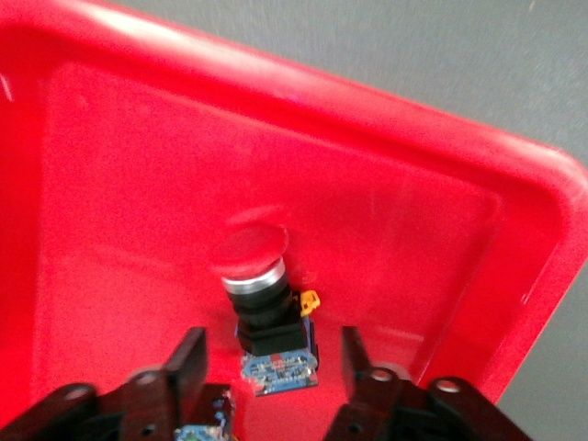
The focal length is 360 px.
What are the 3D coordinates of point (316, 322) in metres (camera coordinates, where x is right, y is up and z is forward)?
(0.010, -0.052, 0.190)

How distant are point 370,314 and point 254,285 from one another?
75 mm

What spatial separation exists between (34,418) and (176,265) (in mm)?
90

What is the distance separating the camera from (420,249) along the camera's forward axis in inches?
6.89

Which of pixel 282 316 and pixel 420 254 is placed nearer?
pixel 282 316

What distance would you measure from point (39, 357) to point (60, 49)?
16.5cm

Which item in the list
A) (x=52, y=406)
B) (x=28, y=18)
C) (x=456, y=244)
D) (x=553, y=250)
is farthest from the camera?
(x=456, y=244)

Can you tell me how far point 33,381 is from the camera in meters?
0.205

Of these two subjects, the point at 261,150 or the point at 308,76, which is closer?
the point at 308,76

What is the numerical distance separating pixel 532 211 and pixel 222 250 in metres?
0.139

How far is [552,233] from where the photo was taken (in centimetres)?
14.9

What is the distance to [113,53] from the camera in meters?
0.131

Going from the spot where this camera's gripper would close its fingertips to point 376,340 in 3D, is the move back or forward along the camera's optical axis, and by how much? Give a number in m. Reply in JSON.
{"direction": "forward", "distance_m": 0.029}

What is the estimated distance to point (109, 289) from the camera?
0.185 metres

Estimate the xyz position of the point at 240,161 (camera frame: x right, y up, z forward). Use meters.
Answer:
(-0.026, 0.029, 0.161)

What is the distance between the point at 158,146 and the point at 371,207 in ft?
0.333

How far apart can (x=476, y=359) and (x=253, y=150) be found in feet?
0.483

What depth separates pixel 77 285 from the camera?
0.184 m

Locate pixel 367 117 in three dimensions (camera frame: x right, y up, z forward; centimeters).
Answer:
(2.6, 3.9, 13.0)

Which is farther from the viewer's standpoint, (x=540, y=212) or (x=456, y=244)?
(x=456, y=244)

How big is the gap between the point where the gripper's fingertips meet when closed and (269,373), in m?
0.007

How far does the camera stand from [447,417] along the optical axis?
95 mm

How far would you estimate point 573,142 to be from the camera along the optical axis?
160mm

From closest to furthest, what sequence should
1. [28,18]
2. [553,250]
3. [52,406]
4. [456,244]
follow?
[52,406] → [28,18] → [553,250] → [456,244]

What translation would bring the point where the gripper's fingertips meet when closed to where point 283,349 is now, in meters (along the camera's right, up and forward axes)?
(0.004, 0.007, -0.007)

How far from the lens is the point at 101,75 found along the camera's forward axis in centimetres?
15.0

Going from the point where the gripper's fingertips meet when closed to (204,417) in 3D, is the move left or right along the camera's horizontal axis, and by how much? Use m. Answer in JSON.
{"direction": "left", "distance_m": 0.038}
